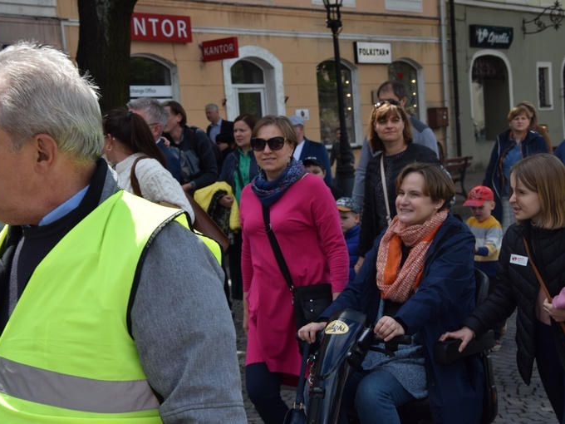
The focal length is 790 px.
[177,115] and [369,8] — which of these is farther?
[369,8]

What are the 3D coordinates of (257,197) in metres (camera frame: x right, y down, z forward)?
(-0.13, -0.08, 4.23)

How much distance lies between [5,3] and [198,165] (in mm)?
7023

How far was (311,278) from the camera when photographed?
4.13 m

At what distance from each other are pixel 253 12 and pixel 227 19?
803 mm

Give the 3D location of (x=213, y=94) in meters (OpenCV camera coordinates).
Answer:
(-1.38, -2.34, 15.64)

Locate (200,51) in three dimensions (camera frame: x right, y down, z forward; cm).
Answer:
(-161, -316, 1546)

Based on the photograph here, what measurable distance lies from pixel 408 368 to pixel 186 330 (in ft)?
6.62

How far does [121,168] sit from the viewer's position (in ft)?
14.1

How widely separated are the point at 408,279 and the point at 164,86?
12131 mm

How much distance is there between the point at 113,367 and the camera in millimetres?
1588

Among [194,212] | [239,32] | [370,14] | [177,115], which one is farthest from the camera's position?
[370,14]

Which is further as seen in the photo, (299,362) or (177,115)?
(177,115)

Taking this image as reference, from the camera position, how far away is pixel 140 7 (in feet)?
47.4

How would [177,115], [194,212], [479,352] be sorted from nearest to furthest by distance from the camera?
[479,352] → [194,212] → [177,115]

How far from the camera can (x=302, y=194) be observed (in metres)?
4.13

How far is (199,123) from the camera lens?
15.2 m

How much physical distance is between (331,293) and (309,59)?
14274 millimetres

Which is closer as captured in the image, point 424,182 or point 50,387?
point 50,387

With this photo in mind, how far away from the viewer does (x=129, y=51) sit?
23.3ft

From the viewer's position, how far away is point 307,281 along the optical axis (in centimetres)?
412

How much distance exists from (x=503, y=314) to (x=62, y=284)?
2547 mm

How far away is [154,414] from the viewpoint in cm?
163
